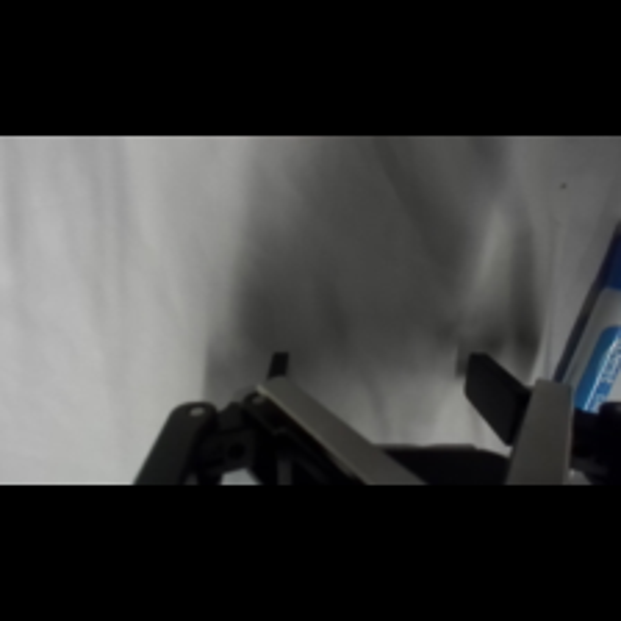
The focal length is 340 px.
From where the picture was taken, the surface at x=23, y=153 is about 14 cm away.
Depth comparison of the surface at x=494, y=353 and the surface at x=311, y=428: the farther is the surface at x=494, y=353.
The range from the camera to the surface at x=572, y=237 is 15 cm.
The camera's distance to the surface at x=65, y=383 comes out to 17 cm.
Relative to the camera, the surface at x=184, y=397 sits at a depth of 17 cm.
